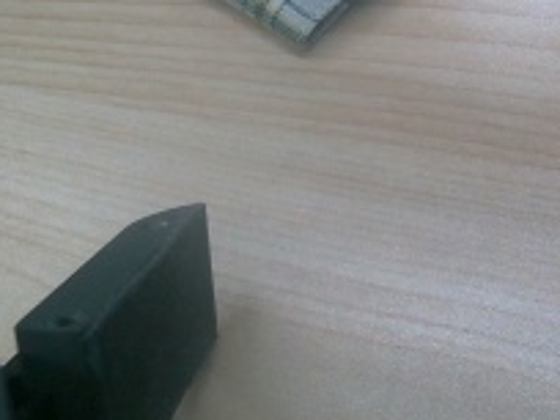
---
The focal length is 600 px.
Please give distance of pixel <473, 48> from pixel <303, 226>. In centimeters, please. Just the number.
5.7
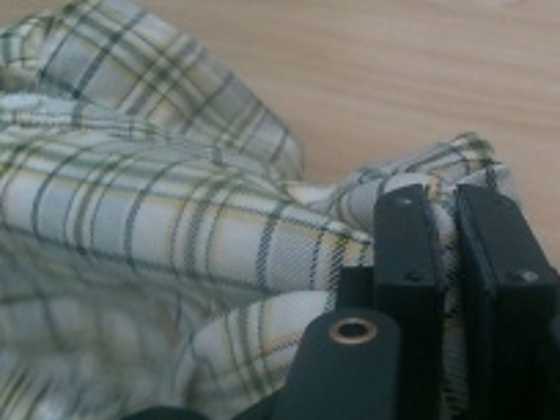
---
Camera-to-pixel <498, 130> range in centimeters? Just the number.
28.4
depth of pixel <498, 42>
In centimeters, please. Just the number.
33.3
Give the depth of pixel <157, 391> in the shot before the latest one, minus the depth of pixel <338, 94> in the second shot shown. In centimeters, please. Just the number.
-26.2
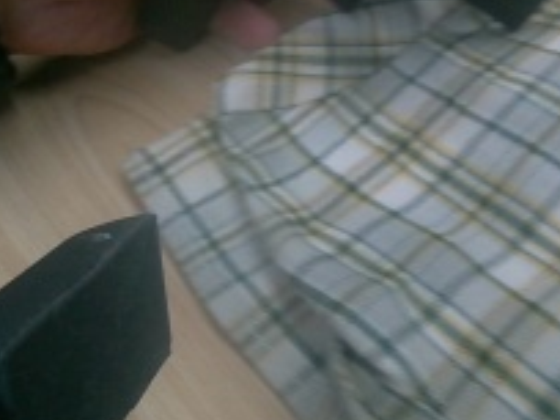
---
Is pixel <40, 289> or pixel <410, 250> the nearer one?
pixel <40, 289>
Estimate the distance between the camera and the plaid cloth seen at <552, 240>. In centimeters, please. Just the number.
16.0
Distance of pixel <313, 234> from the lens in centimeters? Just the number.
17.7
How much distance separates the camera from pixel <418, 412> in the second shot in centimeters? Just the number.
7.7
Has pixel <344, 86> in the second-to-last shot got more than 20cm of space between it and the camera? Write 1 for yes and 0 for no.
1
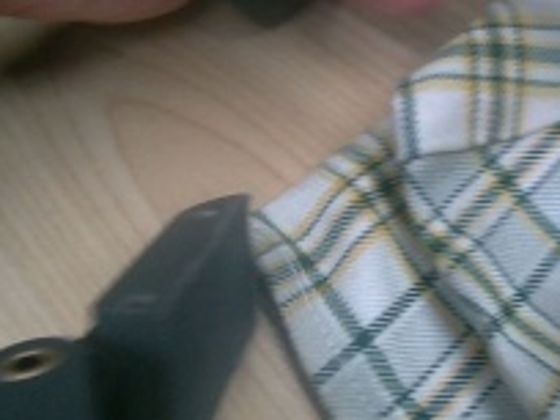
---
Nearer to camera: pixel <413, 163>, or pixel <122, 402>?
pixel <122, 402>
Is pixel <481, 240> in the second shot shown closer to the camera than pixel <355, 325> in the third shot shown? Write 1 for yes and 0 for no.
1
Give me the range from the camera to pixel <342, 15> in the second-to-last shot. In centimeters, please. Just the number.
21.0
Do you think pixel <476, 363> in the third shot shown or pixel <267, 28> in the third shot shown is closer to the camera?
pixel <476, 363> in the third shot shown
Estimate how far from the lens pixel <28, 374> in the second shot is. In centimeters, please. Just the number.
23.4
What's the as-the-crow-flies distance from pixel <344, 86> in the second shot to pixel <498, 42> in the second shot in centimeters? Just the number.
9.5
